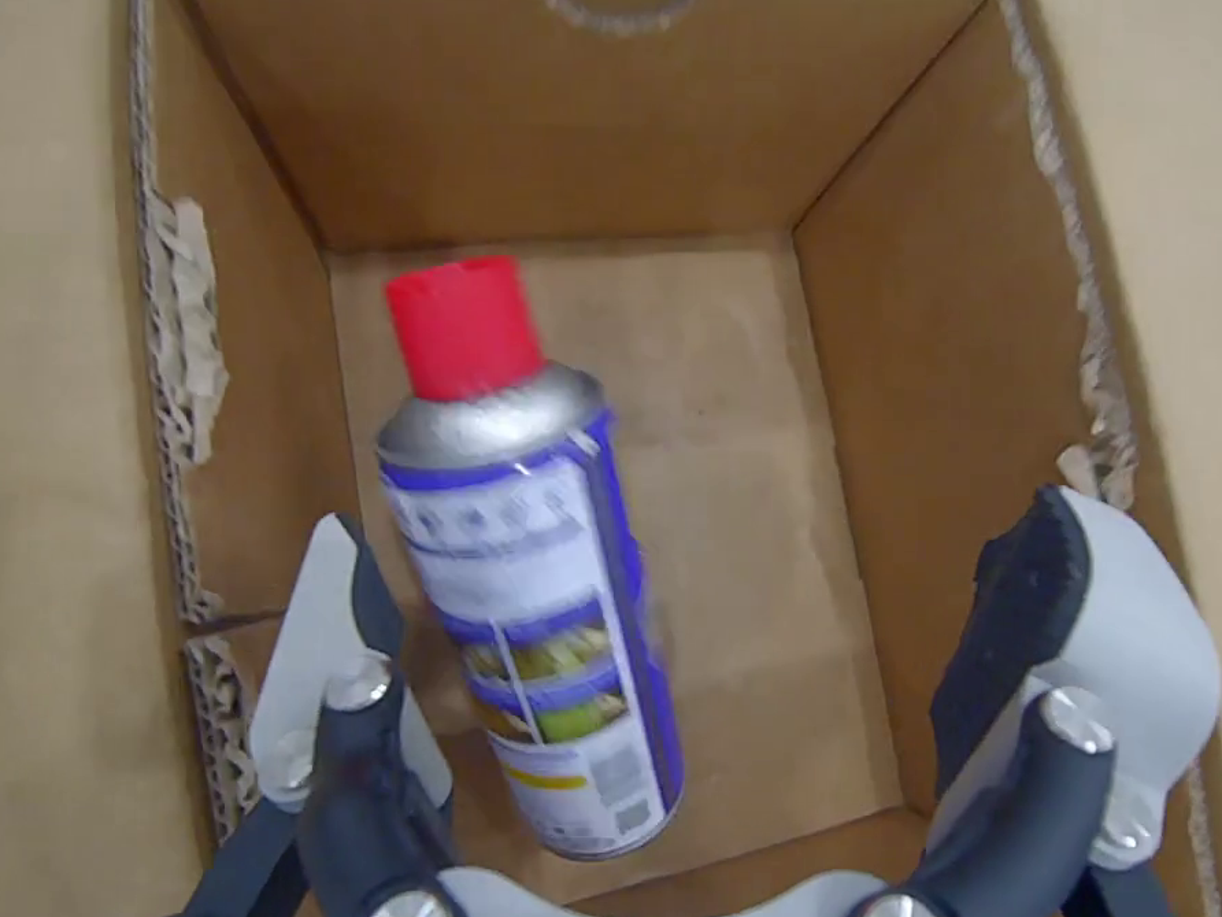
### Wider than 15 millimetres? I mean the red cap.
yep

